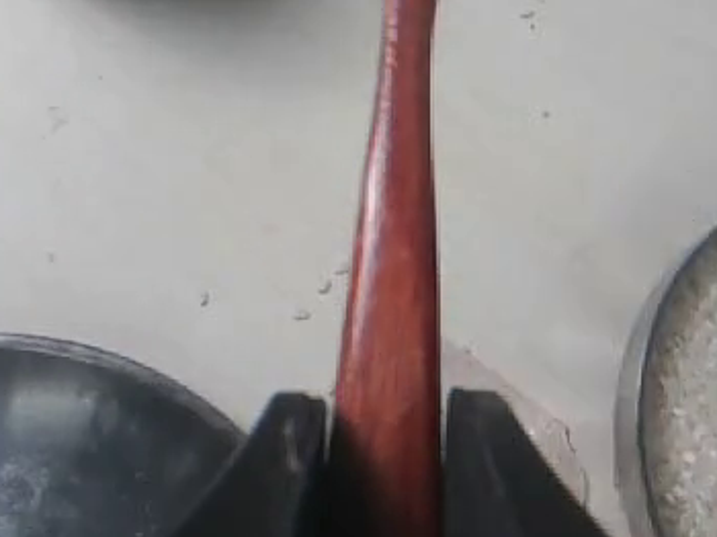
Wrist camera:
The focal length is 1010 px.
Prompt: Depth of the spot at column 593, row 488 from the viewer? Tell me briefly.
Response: 305 millimetres.

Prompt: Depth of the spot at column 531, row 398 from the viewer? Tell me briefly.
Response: 309 millimetres.

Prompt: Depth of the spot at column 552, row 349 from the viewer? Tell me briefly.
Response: 314 millimetres.

